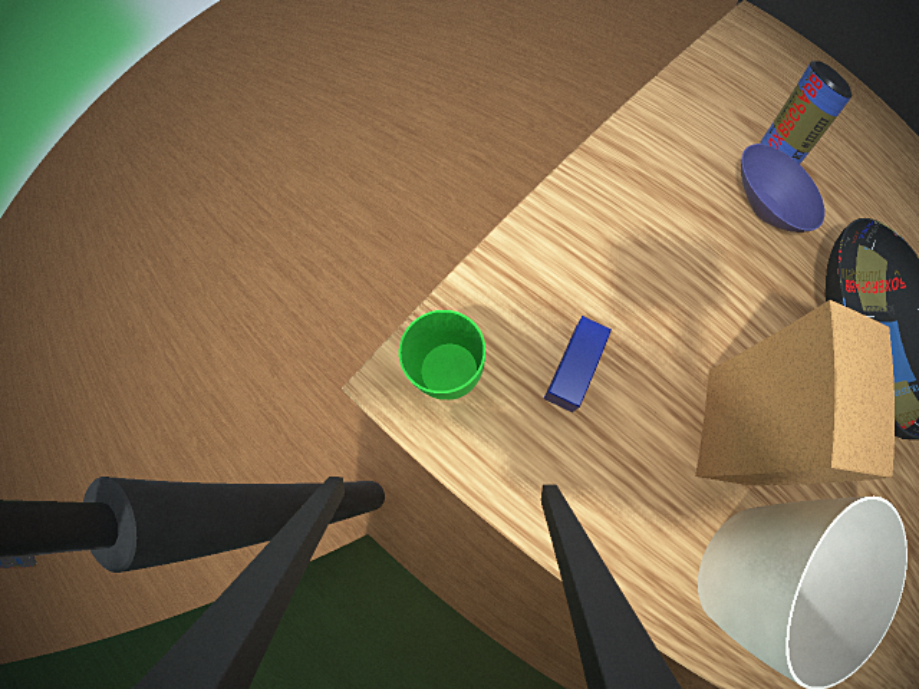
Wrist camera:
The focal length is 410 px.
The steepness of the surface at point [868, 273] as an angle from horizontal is 31°.
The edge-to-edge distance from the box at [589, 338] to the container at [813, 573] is 0.144 meters.
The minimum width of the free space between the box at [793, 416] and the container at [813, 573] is 0.010 meters.
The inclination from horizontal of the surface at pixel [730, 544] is 84°.
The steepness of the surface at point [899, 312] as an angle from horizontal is 31°.
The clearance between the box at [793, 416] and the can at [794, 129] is 0.262 meters.
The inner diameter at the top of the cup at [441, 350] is 0.049 meters.
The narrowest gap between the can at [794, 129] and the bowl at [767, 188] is 0.024 meters.
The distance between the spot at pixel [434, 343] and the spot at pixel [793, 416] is 0.231 meters.
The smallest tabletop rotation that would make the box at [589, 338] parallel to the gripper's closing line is 64°.
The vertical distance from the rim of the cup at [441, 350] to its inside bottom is 0.048 meters.
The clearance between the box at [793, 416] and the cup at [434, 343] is 0.168 meters.
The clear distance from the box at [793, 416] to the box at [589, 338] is 0.091 meters.
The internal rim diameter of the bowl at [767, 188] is 0.100 meters.
